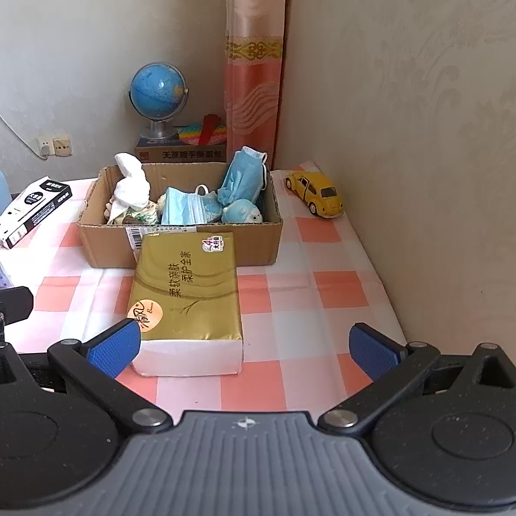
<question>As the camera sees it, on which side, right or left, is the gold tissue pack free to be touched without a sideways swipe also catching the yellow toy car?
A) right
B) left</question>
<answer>B) left</answer>
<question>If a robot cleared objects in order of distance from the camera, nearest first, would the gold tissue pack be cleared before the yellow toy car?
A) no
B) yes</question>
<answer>B) yes</answer>
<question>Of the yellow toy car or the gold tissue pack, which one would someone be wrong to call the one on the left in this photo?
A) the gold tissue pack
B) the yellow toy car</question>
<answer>B) the yellow toy car</answer>
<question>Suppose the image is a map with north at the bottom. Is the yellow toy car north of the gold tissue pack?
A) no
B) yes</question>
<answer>A) no</answer>
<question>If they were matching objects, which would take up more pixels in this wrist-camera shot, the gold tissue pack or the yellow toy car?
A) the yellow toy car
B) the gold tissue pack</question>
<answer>B) the gold tissue pack</answer>
